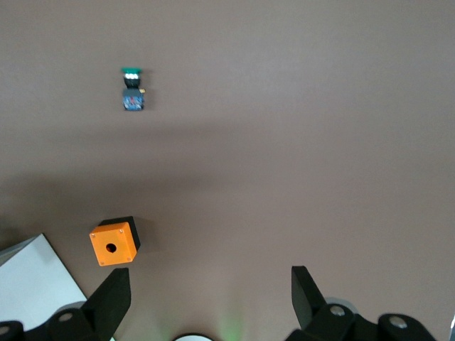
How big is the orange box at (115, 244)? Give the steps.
Physical size ≈ 9.6 cm
Opposite edges: (109, 219), (120, 263)
Size in pixels = √((120 − 109)² + (263 − 219)²) = 45 px
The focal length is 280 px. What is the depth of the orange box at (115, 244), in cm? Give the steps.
Depth = focal length × physical size / size in pixels = 280 × 9.6 / 45 = 59.7 cm
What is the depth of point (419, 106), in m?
0.57
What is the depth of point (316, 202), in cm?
62.0
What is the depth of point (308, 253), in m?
0.66
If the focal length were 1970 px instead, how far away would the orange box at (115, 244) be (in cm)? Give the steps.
Depth = focal length × physical size / size in pixels = 1970 × 9.6 / 45 = 420.3 cm
